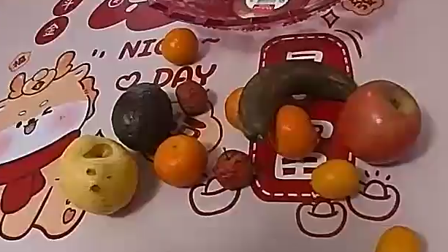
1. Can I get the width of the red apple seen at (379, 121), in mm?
64 millimeters
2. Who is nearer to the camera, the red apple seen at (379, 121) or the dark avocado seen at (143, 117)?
The red apple is in front.
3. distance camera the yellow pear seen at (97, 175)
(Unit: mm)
Roughly 347 millimeters from the viewpoint.
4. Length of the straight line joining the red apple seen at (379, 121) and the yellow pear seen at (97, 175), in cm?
Best guess: 22.3 centimeters.
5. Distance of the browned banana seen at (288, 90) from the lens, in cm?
36.8 centimeters.
